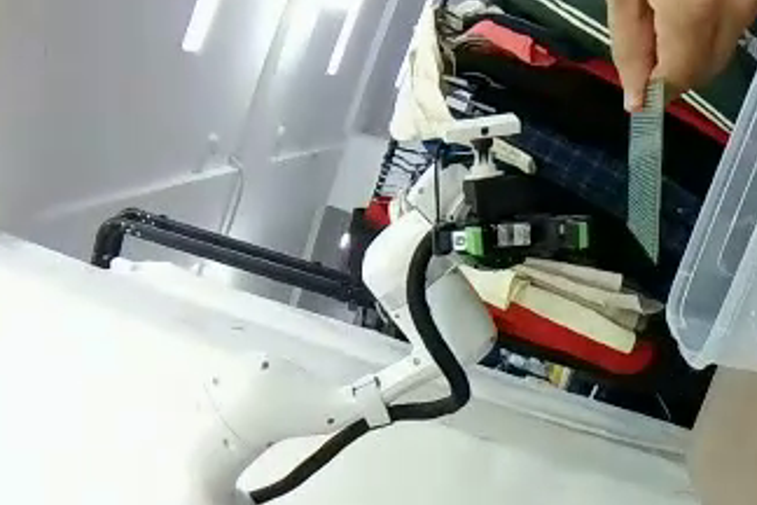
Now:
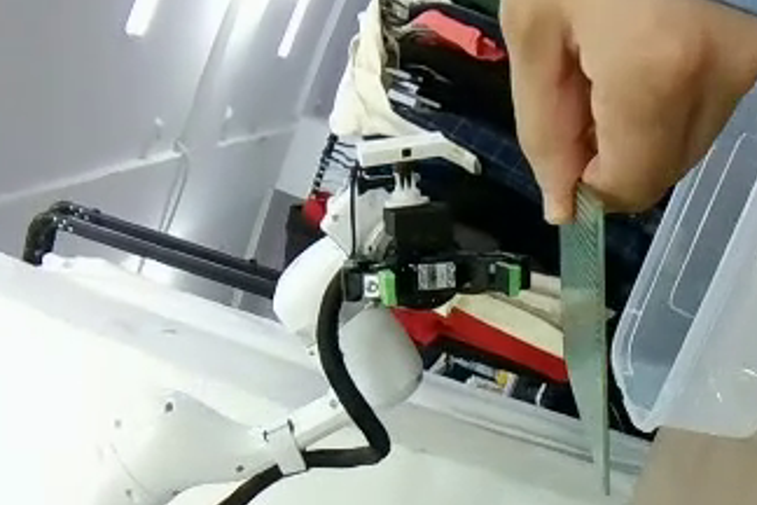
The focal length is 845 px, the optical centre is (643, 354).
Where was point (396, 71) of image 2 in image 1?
[453, 78]
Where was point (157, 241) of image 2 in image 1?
[223, 244]
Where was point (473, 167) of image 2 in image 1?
[527, 167]
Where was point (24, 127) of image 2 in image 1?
[87, 140]
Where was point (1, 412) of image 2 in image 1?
[72, 407]
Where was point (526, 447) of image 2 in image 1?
[582, 436]
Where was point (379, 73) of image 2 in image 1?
[437, 81]
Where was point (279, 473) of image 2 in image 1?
[365, 426]
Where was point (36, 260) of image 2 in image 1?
[104, 264]
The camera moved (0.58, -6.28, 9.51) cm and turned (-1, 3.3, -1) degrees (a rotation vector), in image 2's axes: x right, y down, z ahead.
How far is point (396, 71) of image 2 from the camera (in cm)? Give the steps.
In image 1: (453, 78)
Lens distortion: too large to triangulate
Depth ≈ 176.9 cm
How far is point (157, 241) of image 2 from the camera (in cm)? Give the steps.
In image 1: (223, 244)
Lens distortion: too large to triangulate
Depth ≈ 196.8 cm
